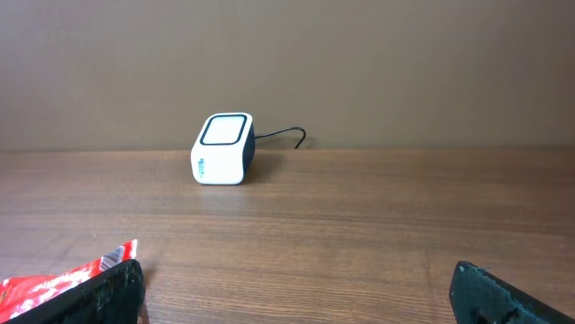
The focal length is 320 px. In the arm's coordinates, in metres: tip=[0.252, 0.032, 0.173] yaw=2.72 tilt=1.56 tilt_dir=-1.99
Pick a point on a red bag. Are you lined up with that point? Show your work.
Red bag: at (21, 292)
Spot straight below the gripper: below the picture
Error right in the picture ≈ -0.276 m
Error up in the picture ≈ 0.145 m
Picture right, in the arm's axes = (cos(yaw), sin(yaw)) = (cos(2.72), sin(2.72)) = (-0.912, 0.409)
Picture up, in the arm's axes = (-sin(yaw), cos(yaw)) = (-0.409, -0.912)
Move = error right × picture right + error up × picture up = -0.276 × (-0.912, 0.409) + 0.145 × (-0.409, -0.912) = (0.192, -0.245) m
New position = tip + move = (0.252, 0.032) + (0.192, -0.245) = (0.444, -0.213) m
Length of the move = √(0.192² + (-0.245)²) = 0.311 m
Lined up (within 0.02 m)? 0.311 ≥ 0.02, so no
